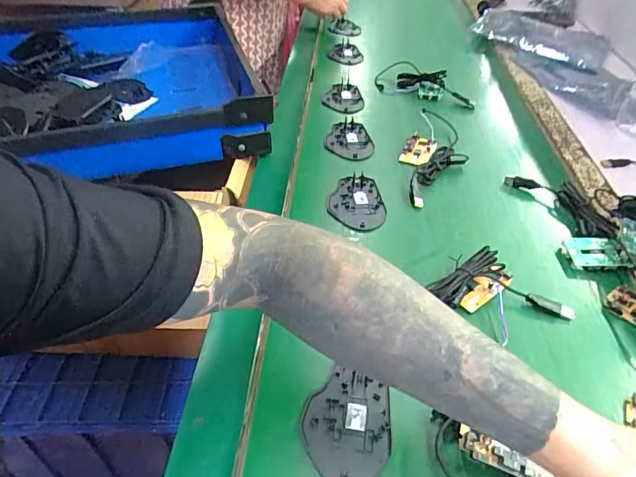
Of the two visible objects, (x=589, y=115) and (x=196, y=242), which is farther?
(x=589, y=115)

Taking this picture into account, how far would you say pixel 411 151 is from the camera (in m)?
0.70

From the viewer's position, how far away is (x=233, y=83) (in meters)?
0.85

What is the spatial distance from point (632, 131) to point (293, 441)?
2.762ft

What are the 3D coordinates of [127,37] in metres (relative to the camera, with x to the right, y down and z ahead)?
(-0.408, -0.430, 0.969)

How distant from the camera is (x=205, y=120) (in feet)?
2.06

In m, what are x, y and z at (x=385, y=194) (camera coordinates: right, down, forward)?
(0.092, -0.060, 0.620)

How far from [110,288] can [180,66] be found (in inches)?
32.42

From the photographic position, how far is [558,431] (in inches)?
10.09

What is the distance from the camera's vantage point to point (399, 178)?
0.64 meters

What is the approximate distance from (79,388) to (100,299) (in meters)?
0.74

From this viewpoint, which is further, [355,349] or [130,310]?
[355,349]

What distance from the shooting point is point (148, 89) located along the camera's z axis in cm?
85.5

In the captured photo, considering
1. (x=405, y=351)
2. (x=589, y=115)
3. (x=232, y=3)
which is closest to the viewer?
(x=405, y=351)

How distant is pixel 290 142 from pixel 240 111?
0.12 meters

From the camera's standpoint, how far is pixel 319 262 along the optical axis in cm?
29.3

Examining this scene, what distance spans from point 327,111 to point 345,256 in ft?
1.86

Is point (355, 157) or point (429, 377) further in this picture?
point (355, 157)

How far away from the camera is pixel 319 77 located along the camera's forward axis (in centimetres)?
94.8

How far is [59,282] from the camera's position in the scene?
0.707 ft

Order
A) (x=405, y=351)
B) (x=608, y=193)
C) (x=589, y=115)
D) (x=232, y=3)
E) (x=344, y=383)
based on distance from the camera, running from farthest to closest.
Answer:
(x=232, y=3) → (x=589, y=115) → (x=608, y=193) → (x=344, y=383) → (x=405, y=351)

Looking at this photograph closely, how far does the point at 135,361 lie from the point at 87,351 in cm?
9.3

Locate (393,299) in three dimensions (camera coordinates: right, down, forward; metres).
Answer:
(0.048, 0.039, 0.288)
